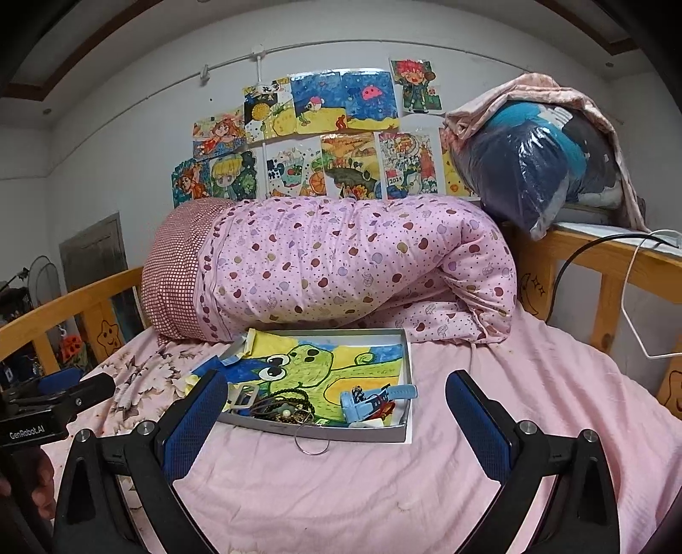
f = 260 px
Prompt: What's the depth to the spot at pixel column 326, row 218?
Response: approximately 574 millimeters

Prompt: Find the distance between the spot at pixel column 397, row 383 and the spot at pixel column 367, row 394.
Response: approximately 71 millimeters

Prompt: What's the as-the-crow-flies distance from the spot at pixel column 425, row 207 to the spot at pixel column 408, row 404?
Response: approximately 366 millimeters

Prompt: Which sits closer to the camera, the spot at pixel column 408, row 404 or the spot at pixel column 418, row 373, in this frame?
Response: the spot at pixel column 408, row 404

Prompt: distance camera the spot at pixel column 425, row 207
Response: approximately 475 millimeters

